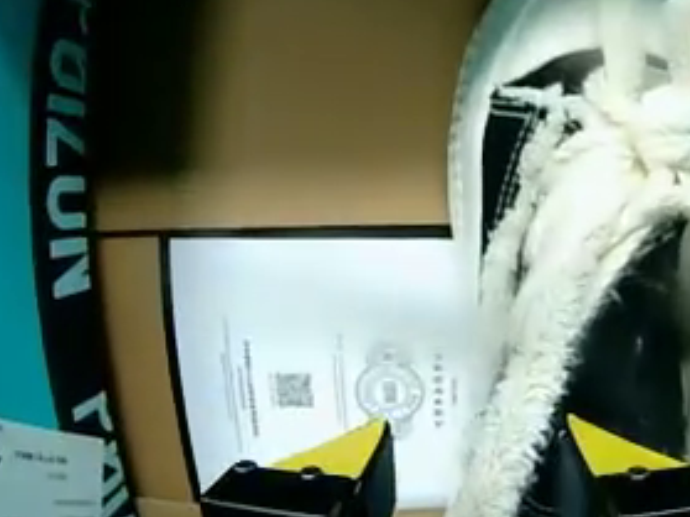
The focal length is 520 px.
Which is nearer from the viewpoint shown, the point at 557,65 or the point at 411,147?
the point at 557,65

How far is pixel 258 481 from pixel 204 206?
12.0cm

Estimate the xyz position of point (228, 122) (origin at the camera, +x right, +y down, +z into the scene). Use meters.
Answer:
(-0.045, -0.049, 0.186)

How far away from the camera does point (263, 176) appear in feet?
0.614

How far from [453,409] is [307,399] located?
56mm

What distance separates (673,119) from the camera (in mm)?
95

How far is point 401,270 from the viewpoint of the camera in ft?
0.609

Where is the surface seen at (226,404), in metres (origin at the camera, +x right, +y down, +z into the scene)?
(-0.049, 0.057, 0.200)

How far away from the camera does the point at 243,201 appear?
0.621 ft

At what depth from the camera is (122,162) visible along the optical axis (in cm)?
19.4

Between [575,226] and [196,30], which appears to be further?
[196,30]

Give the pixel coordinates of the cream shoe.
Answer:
(639, 268)

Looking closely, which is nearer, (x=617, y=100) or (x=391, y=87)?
(x=617, y=100)

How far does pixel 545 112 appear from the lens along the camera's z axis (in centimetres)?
12.3

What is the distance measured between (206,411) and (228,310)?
0.145 ft

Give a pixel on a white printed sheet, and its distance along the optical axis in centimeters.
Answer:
[315, 357], 19.3 centimeters

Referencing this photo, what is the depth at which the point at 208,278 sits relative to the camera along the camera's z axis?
0.195m

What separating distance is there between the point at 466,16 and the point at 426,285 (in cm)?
9.9

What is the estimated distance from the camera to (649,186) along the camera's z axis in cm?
9.6
